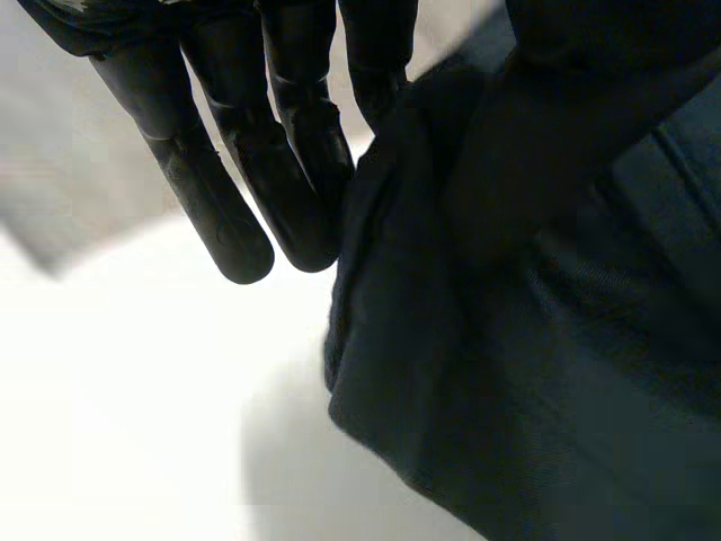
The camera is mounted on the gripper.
The surface at <91, 189> has a depth from the camera of 22.0 inches.
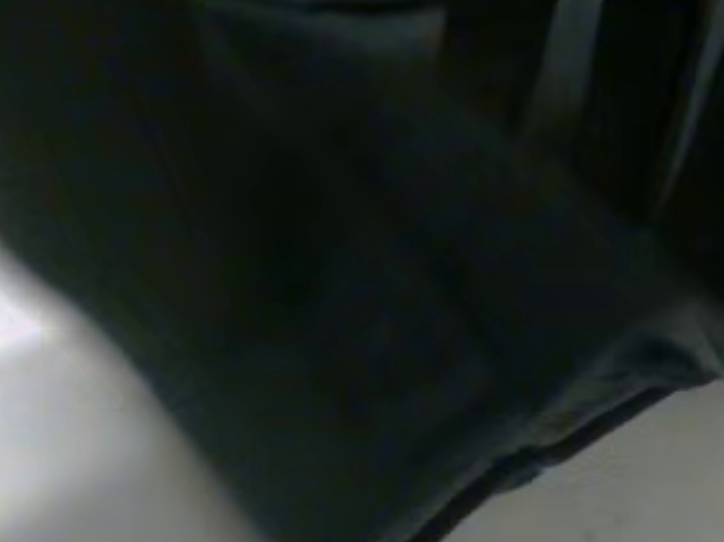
The surface at <679, 527> has a depth from the camera of 5.6 inches.
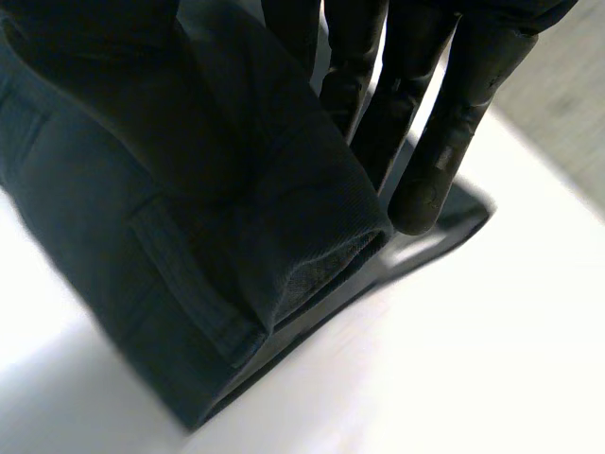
The surface at <526, 239> has a depth from the camera of 15.3 inches.
